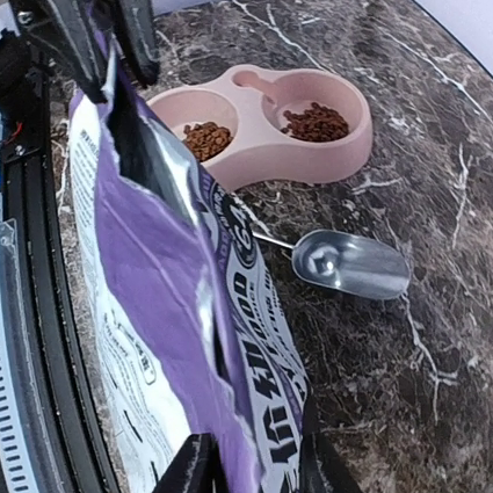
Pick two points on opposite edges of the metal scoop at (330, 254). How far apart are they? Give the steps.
Physical size ≈ 5.4 cm
Endpoints: (323, 285), (337, 232)
Size in pixels = sqrt((337 - 323)^2 + (285 - 232)^2) = 55 px
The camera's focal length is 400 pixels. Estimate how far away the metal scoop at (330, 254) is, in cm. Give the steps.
Depth = focal length * physical size / size in pixels = 400 * 5.4 / 55 = 39.3 cm
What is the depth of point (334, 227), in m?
0.43
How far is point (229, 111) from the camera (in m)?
0.46
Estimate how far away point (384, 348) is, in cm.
37.5
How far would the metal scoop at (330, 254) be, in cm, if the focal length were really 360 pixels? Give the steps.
Depth = focal length * physical size / size in pixels = 360 * 5.4 / 55 = 35.3 cm
